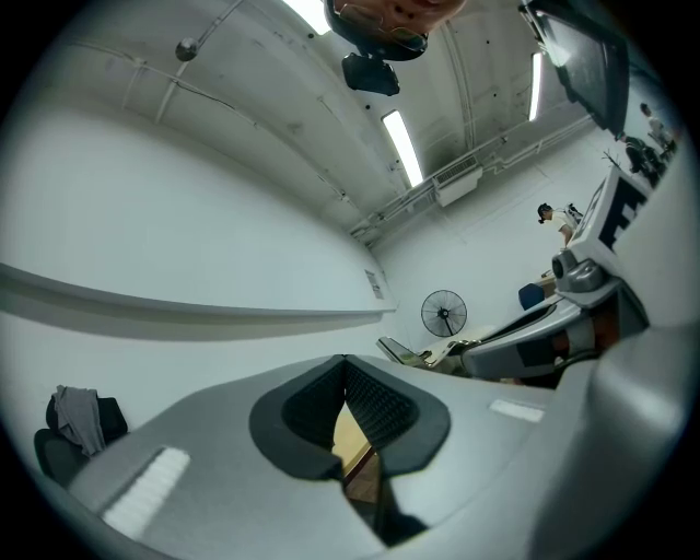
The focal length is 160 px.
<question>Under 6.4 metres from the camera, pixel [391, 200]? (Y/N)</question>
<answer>Y.</answer>
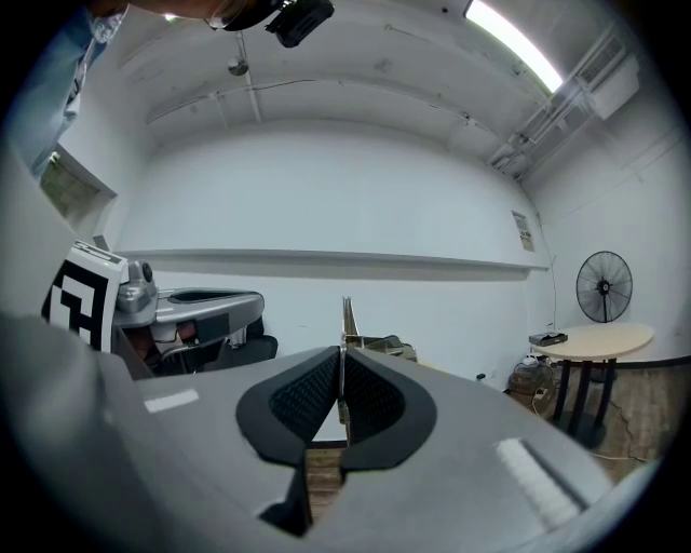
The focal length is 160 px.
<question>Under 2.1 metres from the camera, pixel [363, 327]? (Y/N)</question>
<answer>Y.</answer>
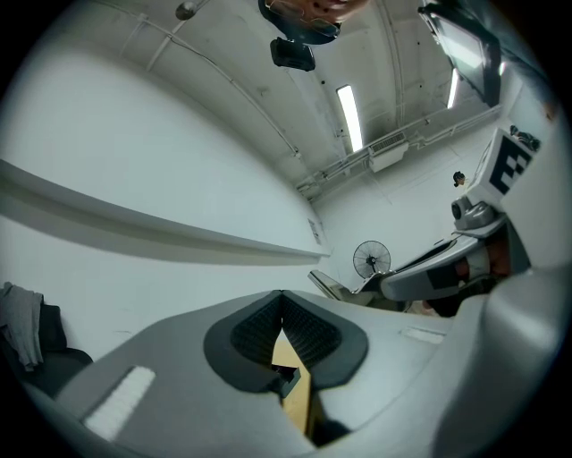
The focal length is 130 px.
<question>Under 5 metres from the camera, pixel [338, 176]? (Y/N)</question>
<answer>Y.</answer>
